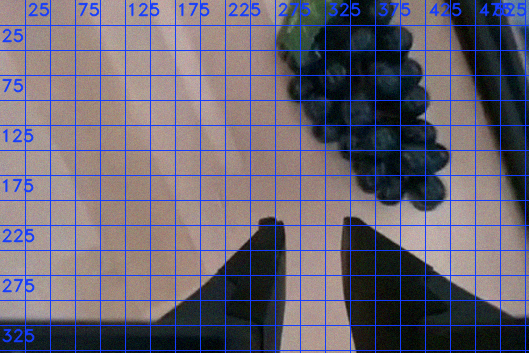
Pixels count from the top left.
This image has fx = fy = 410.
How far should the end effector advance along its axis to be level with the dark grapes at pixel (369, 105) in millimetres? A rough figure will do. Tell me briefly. 104 mm along the approach axis.
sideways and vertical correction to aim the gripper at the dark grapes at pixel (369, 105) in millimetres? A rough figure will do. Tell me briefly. It needs 41 mm right and 19 mm up.
